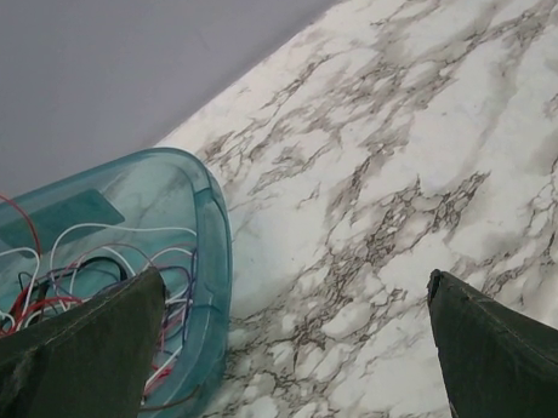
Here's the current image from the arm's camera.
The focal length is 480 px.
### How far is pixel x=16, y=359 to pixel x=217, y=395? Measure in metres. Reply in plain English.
I'd say 0.301 meters.

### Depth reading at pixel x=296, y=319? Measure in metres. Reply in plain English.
It's roughly 0.372 meters from the lens.

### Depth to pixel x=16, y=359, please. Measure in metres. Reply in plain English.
The depth is 0.083 meters.

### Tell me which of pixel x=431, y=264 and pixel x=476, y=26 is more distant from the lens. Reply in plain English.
Pixel x=476, y=26 is the farther one.

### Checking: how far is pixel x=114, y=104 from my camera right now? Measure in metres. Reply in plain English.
Roughly 0.542 meters.

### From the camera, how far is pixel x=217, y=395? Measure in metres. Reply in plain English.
Maybe 0.361 meters.

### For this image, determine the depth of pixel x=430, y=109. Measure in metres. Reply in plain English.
Its depth is about 0.443 meters.

